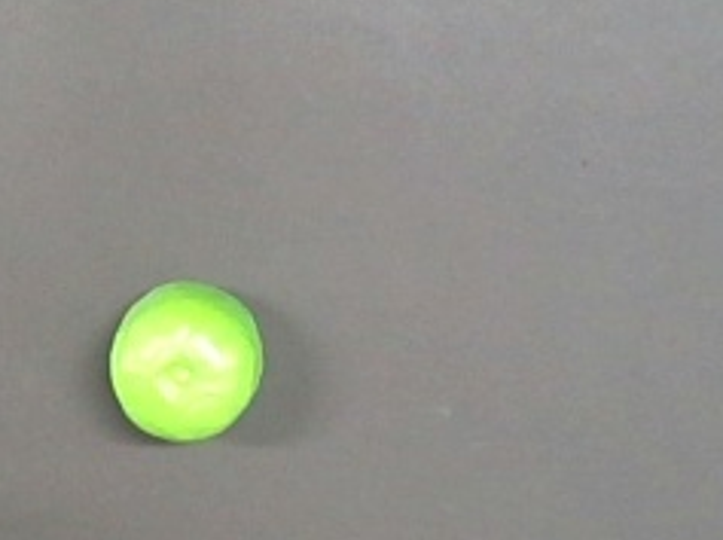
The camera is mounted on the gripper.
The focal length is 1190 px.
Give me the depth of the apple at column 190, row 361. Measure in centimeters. around 56.7 cm
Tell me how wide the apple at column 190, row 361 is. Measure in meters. around 0.076 m
